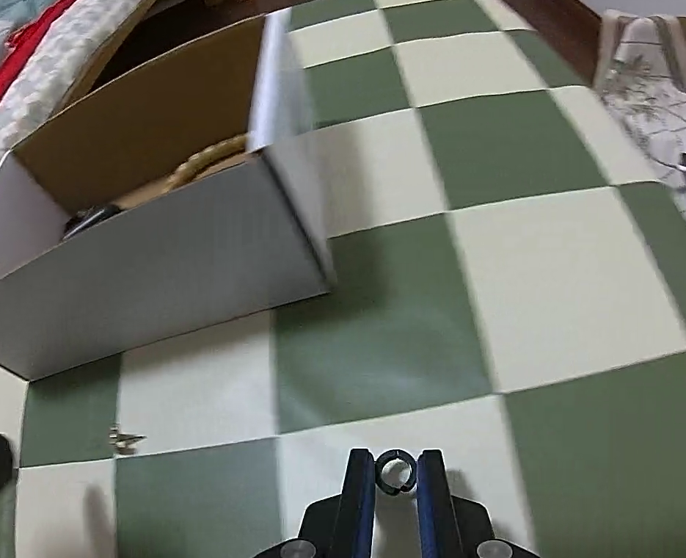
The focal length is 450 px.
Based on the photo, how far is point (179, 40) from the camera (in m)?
1.68

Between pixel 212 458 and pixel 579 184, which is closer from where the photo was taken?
pixel 212 458

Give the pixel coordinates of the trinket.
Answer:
[127,438]

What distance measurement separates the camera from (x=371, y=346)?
0.16m

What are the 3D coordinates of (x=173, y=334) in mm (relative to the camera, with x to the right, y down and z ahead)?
(-72, 21, 182)

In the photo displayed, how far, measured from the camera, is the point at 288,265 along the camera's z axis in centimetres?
15.7

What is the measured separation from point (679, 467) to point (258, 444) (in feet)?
0.47

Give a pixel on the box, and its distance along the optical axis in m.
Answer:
(141,283), 0.152 m

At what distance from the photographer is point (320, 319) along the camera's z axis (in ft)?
0.55

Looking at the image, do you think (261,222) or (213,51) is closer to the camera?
(261,222)

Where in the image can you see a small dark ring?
[395, 472]

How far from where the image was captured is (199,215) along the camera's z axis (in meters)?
0.13

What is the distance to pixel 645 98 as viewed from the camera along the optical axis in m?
0.52

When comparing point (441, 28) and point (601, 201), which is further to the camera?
point (441, 28)

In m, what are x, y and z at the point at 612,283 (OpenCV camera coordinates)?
(0.098, -0.001, 0.145)

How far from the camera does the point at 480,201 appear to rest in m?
0.18

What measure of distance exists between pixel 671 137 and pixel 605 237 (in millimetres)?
501

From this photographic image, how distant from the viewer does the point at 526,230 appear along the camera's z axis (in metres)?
0.17

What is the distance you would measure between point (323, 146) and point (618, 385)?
17.4 centimetres

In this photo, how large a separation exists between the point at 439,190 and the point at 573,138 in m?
0.07
